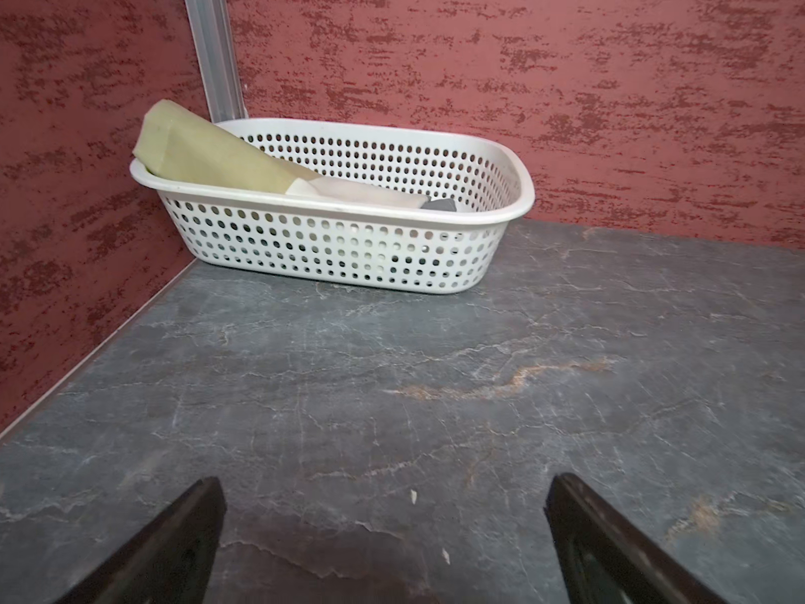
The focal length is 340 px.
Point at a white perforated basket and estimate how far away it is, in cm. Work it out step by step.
Location: (414, 250)
Edges: (138, 182), (509, 220)
Apparent size = sqrt((509 - 138)^2 + (220 - 182)^2) = 373 px
Physical size ≈ 28.8 cm
Distance = focal length * physical size / apparent size = 340 * 28.8 / 373 = 26.3 cm
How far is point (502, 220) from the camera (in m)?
0.25
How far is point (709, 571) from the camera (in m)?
0.16
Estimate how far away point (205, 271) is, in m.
0.33
